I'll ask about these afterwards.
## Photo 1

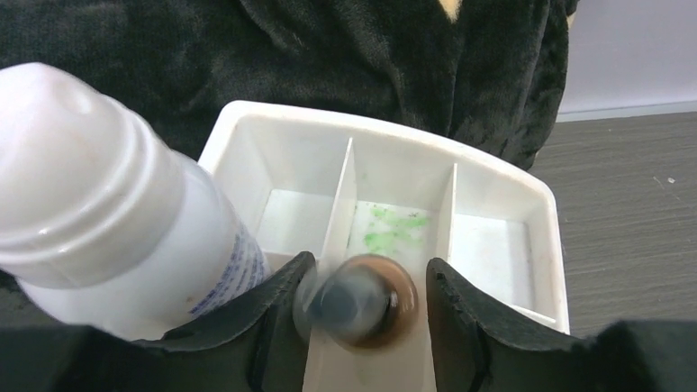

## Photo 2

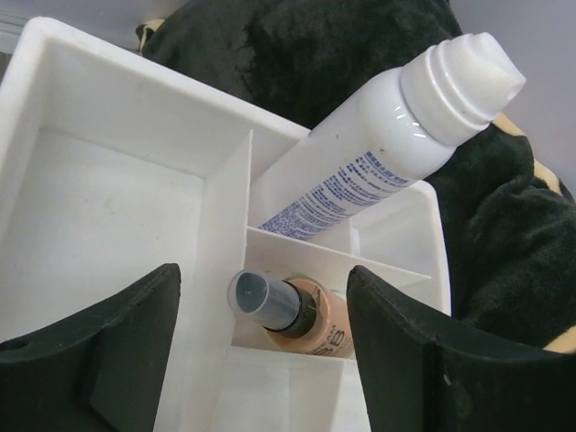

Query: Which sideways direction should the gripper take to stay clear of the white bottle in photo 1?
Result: right
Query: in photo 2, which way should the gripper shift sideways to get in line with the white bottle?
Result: right
